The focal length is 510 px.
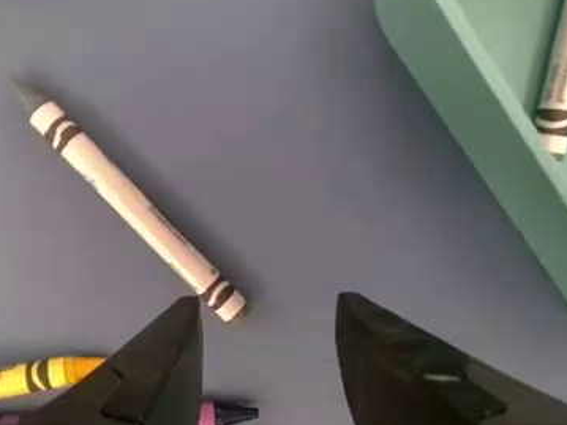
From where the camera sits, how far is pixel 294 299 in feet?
0.500

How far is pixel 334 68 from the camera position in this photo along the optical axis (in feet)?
0.470

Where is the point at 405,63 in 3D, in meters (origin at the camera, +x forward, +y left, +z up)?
(0.136, -0.030, 0.037)

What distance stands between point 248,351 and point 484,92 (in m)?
0.098

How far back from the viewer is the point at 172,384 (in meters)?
0.071

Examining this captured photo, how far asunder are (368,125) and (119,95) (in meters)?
0.068

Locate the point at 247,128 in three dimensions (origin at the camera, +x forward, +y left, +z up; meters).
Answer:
(0.144, 0.010, 0.023)

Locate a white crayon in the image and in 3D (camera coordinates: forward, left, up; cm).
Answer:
[130,198], at (13.8, 4.2, 0.4)

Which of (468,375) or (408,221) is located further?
(408,221)

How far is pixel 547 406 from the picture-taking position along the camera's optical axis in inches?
2.63

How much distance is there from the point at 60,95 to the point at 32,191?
0.093ft

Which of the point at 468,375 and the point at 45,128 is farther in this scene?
the point at 45,128

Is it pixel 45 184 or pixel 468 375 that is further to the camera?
pixel 45 184

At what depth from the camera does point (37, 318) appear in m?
0.147

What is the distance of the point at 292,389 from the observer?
0.514ft

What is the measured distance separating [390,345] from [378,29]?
91 millimetres

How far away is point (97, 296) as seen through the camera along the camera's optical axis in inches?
5.79

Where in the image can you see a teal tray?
(537, 190)

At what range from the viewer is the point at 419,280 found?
155mm
